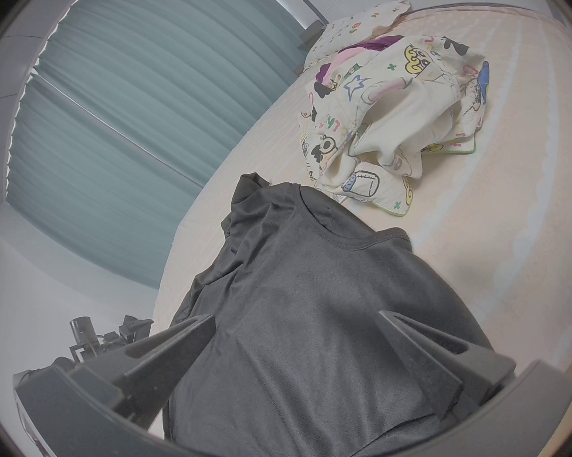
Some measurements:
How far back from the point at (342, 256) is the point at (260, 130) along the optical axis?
63.5 centimeters
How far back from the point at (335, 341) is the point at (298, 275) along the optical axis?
5.9 centimeters
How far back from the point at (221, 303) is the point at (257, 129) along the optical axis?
61.0 centimeters
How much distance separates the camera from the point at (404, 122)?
9.0 centimeters
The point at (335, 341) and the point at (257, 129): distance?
100.8 centimeters
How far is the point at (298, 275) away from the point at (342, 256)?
5.4 centimeters
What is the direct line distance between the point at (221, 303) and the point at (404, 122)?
32.5 centimeters
